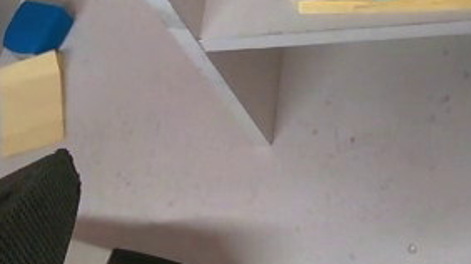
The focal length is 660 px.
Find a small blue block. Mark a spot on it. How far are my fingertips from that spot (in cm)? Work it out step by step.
Where the fingertips would meet: at (283, 172), depth ≈ 14.9 cm
Small blue block: at (37, 29), depth ≈ 51.8 cm
Forward = object depth - fingertip depth = 51.8 - 14.9 = 36.9 cm
Right of the fingertips ≈ -19.7 cm
Down from the fingertips ≈ -7.0 cm
Total distance = sqrt(forward^2 + right^2 + down^2) = sqrt(36.9^2 + (-19.7)^2 + (-7.0)^2) = 42.4 cm
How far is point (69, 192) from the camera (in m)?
0.14
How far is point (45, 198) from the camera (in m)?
0.13
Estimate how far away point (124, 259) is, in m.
0.36
